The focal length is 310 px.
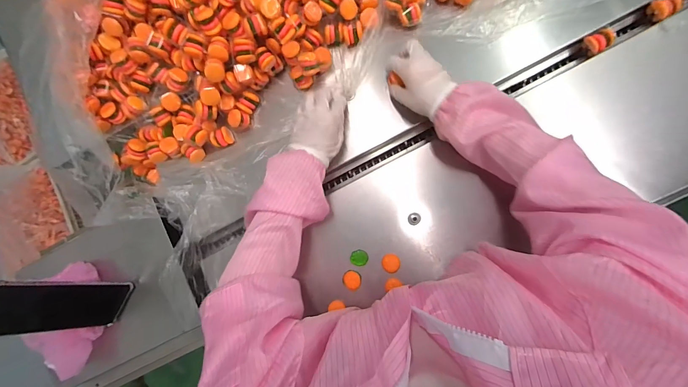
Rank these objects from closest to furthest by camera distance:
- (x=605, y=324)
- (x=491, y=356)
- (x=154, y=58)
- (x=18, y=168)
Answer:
1. (x=491, y=356)
2. (x=605, y=324)
3. (x=154, y=58)
4. (x=18, y=168)

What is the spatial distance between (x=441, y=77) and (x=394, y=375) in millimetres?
360

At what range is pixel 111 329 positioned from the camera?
0.522 m

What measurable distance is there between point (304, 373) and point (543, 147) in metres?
0.359

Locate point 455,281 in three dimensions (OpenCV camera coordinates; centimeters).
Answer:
(11.6, 9.1, 32.6)

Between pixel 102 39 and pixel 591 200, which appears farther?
pixel 102 39

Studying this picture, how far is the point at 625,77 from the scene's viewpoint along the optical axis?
0.517 meters

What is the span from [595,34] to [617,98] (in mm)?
138

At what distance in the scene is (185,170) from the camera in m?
0.558

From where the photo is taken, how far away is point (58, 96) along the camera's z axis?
1.684 feet

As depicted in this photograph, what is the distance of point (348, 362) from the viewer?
291mm

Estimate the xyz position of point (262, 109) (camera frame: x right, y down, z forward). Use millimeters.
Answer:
(-143, -148, 549)

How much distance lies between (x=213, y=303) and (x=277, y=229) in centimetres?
11.4

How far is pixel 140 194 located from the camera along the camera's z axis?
535 mm

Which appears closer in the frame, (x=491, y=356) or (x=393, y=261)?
(x=491, y=356)

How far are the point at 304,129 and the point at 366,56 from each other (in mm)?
162

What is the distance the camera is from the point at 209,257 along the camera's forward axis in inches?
21.53

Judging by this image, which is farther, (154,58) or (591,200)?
(154,58)

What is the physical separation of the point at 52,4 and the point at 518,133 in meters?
0.690

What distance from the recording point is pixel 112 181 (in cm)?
54.4

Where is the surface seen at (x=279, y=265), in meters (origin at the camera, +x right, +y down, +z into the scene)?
(-0.087, 0.097, 0.421)

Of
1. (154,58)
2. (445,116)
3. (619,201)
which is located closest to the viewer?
(619,201)

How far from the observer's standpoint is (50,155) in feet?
1.852
